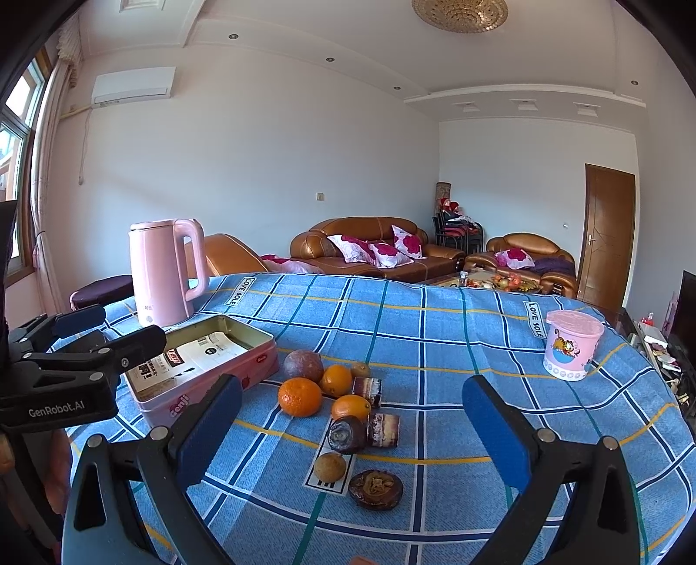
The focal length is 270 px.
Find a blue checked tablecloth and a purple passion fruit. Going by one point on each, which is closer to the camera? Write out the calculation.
Blue checked tablecloth: pixel (435, 330), depth ≈ 44.1 cm
Purple passion fruit: pixel (303, 366), depth ≈ 29.3 cm
Comparison: 29.3 < 44.1
Closer to the camera: purple passion fruit
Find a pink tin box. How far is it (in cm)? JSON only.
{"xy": [200, 383], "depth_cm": 24.6}
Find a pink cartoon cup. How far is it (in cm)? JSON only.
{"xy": [572, 343], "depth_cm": 27.7}
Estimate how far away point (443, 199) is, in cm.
393.7
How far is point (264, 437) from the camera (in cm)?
23.0
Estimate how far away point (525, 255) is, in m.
2.84
